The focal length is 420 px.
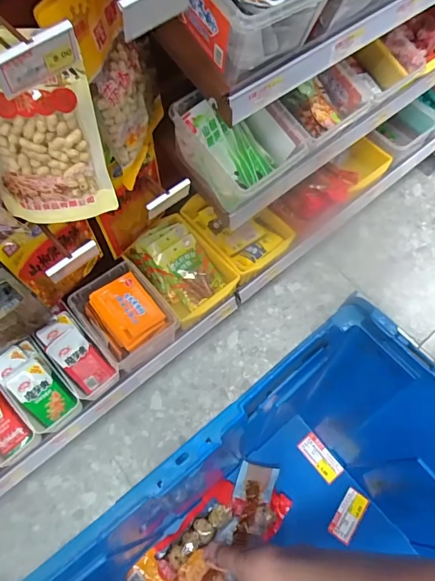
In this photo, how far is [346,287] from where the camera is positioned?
1.22 metres

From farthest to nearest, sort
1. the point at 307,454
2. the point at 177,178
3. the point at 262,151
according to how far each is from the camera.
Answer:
1. the point at 177,178
2. the point at 262,151
3. the point at 307,454

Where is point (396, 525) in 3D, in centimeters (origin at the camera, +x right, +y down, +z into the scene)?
(23.8, 31.2, 56.0)

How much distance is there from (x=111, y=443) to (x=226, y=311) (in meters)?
0.44

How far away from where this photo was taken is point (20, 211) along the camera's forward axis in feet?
2.00

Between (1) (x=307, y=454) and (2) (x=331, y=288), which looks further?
(2) (x=331, y=288)

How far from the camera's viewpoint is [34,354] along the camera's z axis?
0.89 m

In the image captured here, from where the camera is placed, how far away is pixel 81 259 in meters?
0.64

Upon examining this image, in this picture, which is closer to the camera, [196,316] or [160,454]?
[196,316]

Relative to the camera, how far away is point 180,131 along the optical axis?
0.75 metres

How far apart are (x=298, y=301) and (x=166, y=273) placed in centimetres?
42.1

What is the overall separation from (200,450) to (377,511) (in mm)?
372

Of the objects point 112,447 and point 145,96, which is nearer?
point 145,96

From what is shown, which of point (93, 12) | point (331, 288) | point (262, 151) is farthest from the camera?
point (331, 288)

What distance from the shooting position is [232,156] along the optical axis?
2.360 feet

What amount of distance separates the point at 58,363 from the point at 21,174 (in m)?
0.44

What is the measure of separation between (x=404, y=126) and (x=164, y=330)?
88.2 centimetres

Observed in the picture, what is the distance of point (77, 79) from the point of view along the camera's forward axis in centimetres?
47.9

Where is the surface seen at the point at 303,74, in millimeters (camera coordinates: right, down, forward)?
(128, -320, 625)

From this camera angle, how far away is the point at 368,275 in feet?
4.07

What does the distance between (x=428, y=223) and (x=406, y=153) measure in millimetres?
260

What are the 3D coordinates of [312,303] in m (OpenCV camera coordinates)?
(0.270, 0.038, 1.198)

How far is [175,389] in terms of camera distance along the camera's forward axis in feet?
3.62
